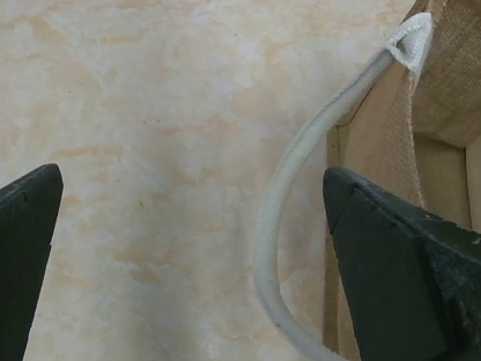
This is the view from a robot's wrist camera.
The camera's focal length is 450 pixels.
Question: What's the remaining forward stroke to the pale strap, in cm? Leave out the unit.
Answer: 9.1

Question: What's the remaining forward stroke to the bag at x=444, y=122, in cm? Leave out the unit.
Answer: 16.5

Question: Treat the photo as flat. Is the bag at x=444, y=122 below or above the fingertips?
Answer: above

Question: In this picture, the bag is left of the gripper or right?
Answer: right

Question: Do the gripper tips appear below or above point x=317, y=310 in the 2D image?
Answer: above

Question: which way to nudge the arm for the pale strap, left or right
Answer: right

